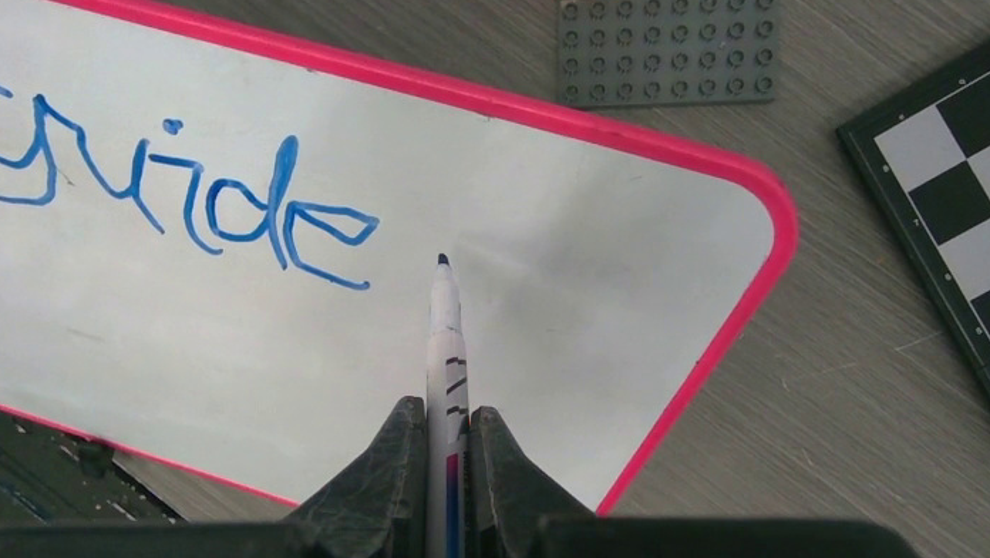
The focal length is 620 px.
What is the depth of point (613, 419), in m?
0.240
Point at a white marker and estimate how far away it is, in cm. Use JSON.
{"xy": [444, 348], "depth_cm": 15.3}
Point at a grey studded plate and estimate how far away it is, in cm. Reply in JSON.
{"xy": [663, 46], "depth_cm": 36.7}
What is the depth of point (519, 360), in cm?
23.1
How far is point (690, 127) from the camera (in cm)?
37.6
